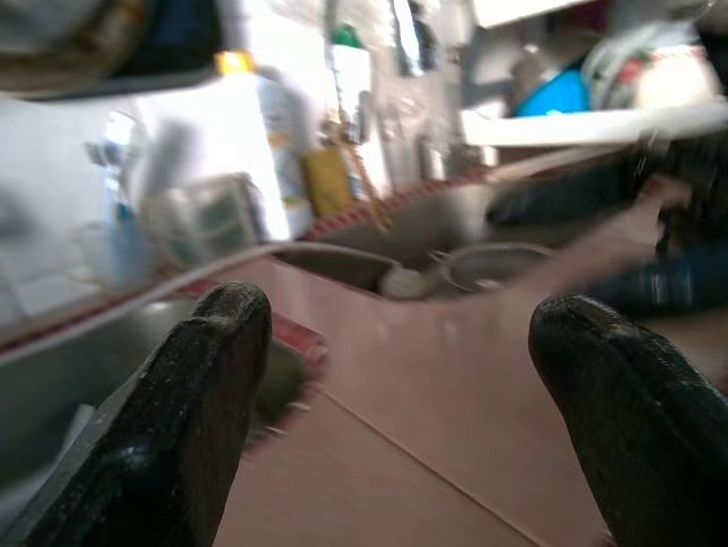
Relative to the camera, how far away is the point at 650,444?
0.065 metres

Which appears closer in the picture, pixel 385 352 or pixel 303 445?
pixel 303 445

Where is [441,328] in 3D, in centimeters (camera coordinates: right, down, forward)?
(5.3, 3.7, 31.5)

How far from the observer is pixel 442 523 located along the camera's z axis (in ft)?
0.589

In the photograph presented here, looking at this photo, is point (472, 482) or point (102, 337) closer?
point (472, 482)

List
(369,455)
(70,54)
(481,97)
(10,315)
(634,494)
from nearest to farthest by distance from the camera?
(634,494) < (369,455) < (70,54) < (10,315) < (481,97)

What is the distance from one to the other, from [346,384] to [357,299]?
11.7 cm

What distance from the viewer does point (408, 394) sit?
25.8 cm

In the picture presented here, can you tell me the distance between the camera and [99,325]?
477mm

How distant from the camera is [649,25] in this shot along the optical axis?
64.4 centimetres

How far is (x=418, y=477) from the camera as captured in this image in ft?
0.665

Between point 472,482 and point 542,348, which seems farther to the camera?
point 472,482

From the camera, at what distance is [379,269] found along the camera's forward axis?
689 mm

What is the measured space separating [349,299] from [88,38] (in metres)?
0.362

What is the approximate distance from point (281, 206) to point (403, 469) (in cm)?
41.9

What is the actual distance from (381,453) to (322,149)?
53.1cm

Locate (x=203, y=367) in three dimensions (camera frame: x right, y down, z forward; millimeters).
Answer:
(-23, 13, 66)

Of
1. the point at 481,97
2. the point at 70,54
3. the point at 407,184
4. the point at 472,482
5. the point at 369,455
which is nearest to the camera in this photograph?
the point at 472,482

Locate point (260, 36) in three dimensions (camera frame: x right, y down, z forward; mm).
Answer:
(-140, -319, 620)

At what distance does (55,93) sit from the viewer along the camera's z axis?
47.2cm

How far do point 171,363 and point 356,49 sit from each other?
0.662 m

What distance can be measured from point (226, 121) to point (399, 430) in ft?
1.473

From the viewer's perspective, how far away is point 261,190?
22.25 inches
